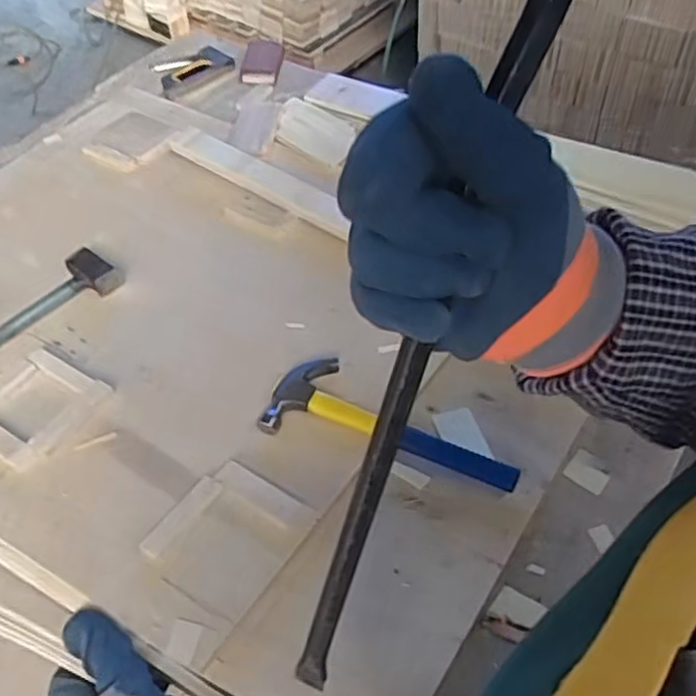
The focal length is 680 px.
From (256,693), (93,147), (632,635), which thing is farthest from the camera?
(93,147)

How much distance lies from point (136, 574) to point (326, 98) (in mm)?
956

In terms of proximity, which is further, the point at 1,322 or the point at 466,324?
the point at 1,322

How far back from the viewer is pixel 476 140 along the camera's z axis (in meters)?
0.234

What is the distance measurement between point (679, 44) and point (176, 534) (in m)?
1.627

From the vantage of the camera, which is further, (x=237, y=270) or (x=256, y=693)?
(x=237, y=270)

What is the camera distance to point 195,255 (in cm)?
106.7

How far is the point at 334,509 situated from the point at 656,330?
548 mm

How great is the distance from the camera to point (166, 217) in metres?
1.131

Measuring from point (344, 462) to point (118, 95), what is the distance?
1.004m

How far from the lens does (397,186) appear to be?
0.227 metres

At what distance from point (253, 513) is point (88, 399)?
27.6 centimetres

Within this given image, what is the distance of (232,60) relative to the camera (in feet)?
5.000

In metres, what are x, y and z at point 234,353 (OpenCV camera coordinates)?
(-0.155, 0.010, 0.956)

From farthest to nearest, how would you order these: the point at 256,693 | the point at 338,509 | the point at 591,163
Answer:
1. the point at 591,163
2. the point at 338,509
3. the point at 256,693

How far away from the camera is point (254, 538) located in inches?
30.60

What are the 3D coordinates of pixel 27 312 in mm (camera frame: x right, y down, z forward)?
(-448, -46, 992)

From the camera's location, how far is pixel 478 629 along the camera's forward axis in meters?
0.731

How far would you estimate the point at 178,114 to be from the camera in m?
1.389

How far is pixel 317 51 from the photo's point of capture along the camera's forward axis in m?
2.563

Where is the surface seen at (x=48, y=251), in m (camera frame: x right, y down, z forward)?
(-0.460, -0.145, 1.095)

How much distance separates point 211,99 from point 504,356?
1.289 metres

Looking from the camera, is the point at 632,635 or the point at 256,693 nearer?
the point at 632,635
